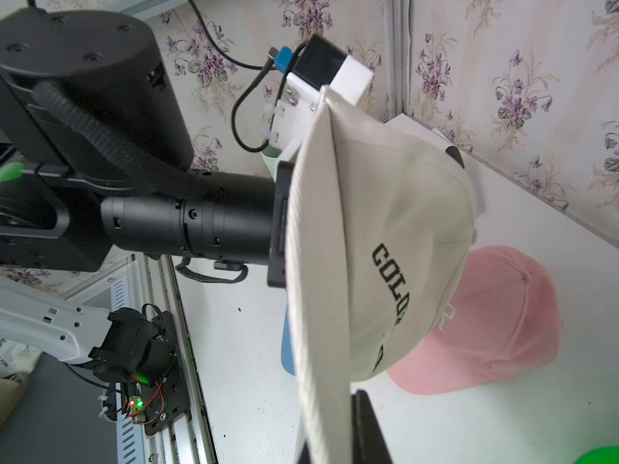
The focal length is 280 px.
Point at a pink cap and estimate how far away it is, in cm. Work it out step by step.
Position in the image: (495, 316)
Endpoints: (452, 391), (540, 265)
Size in pixels = √((540 - 452)² + (391 - 265)²) = 154 px
Real size ≈ 20.4 cm
Distance = focal length × real size / size in pixels = 280 × 20.4 / 154 = 37.1 cm
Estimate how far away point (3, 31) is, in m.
0.114
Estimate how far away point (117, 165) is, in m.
0.128
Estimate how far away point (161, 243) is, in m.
0.174
